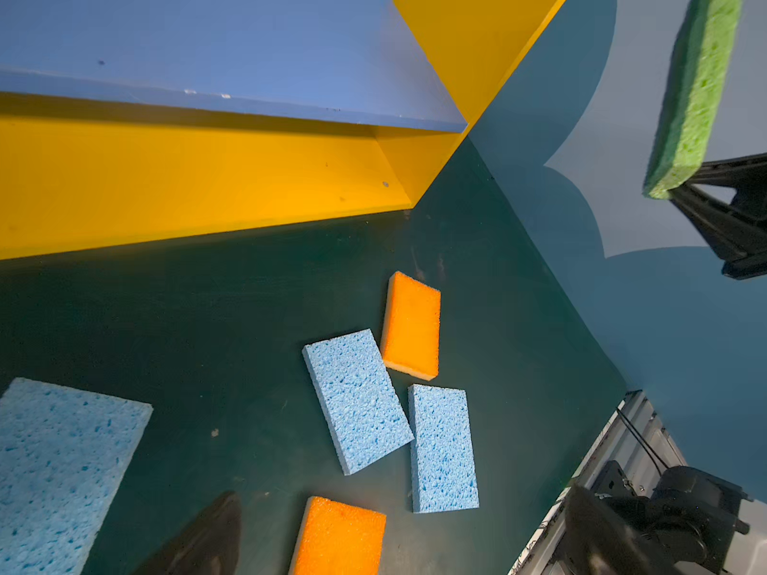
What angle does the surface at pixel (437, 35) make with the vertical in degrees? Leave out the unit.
0
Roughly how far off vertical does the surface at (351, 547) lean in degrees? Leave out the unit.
88
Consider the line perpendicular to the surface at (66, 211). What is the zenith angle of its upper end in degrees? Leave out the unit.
2
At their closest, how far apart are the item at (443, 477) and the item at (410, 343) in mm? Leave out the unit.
10
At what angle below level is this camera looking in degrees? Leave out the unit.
49
